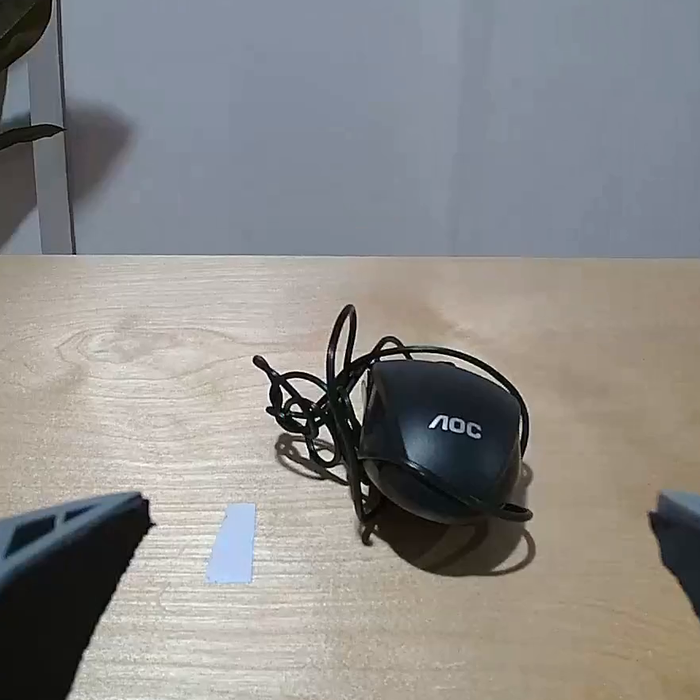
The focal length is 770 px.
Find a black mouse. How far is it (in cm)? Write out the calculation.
Position in the image: (442, 431)
Endpoints: (361, 431), (521, 452)
Apparent size = √((521 − 361)² + (452 − 431)²) = 161 px
Real size ≈ 5.3 cm
Distance from the camera = focal length × real size ÷ apparent size = 770 × 5.3 ÷ 161 = 25.3 cm
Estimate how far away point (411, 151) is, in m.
1.565
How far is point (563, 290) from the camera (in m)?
0.521
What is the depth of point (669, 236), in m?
1.509
